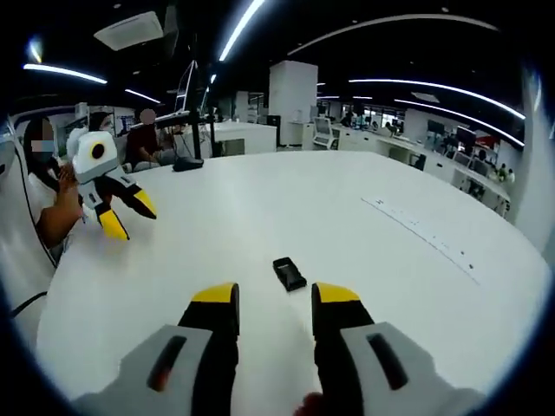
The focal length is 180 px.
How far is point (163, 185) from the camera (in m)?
0.38
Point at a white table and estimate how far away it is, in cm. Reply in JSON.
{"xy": [364, 260], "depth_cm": 18.9}
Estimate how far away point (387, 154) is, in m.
2.36
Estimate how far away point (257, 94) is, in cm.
499.3
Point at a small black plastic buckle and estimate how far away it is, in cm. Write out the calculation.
Location: (289, 274)
Endpoints: (279, 280), (297, 268)
Span in pixels = √((297 - 279)² + (280 - 268)²) = 22 px
Physical span ≈ 2.0 cm
Depth = focal length · physical span / span in pixels = 180 · 2.0 / 22 = 16.4 cm
